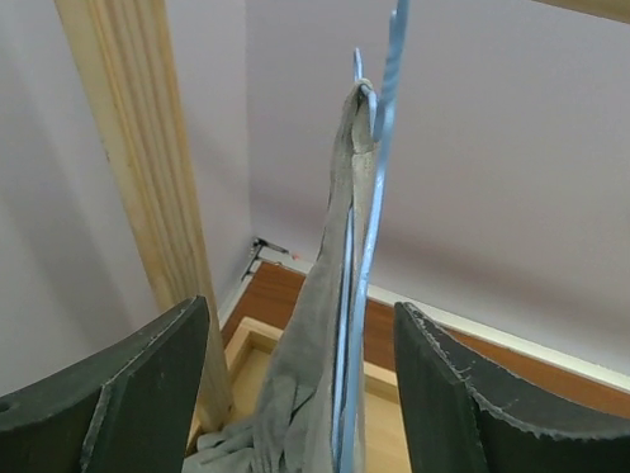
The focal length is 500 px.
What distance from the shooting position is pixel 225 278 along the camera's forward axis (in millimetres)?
720

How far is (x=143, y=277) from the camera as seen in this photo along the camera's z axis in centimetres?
51.1

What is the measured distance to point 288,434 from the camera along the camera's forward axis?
0.513 meters

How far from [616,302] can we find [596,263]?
0.240ft

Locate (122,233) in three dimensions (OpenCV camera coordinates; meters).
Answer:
(-0.173, -0.002, 0.448)

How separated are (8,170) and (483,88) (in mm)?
405

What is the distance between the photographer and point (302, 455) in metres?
0.511

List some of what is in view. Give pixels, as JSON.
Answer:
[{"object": "blue hanger", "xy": [392, 48]}]

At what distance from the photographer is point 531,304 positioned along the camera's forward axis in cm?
65.9

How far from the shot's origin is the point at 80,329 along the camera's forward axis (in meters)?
0.437

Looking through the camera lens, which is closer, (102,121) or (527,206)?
(102,121)

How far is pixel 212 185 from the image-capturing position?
59.2 cm

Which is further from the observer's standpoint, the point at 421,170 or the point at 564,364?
the point at 564,364

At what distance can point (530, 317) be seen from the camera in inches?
26.70

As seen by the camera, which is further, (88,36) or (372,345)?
(372,345)

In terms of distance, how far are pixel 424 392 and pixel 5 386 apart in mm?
377

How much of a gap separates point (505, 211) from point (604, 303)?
0.610 ft

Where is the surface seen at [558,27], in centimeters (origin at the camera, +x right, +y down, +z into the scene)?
(20.8, -17.9, 41.1)
